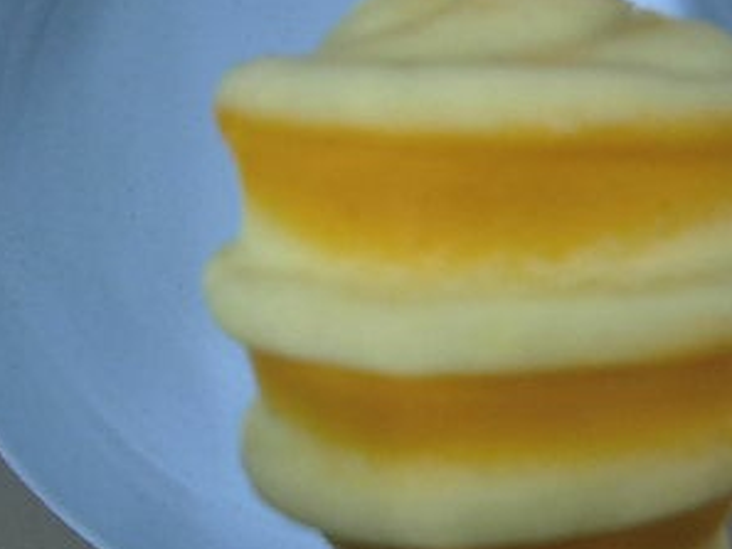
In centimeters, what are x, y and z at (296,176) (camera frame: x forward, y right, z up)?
(10.0, -0.6, 0.9)

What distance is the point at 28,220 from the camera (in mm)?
267

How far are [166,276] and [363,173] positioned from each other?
183 mm

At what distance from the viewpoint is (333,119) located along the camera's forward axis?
9.7cm

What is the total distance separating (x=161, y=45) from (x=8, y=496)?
0.124 meters

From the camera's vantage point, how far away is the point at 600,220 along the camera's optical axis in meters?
0.098

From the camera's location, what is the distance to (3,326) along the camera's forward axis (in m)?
0.266

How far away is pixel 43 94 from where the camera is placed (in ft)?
0.856

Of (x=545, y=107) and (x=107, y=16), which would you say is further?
(x=107, y=16)

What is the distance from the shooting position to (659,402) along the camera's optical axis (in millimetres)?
102

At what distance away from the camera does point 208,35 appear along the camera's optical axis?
0.257 metres

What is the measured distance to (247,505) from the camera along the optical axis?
27.7 centimetres

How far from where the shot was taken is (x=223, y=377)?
0.278 m

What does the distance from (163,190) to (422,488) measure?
181mm

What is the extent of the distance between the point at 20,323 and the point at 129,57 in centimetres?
6.6

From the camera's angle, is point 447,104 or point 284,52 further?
point 284,52

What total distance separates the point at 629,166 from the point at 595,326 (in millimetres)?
14

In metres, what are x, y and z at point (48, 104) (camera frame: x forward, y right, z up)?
(0.262, -0.072, 0.039)

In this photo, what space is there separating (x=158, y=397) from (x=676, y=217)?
19.6 centimetres

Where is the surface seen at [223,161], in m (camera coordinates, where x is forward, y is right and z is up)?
(0.265, -0.033, 0.026)

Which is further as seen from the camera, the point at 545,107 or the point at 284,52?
the point at 284,52
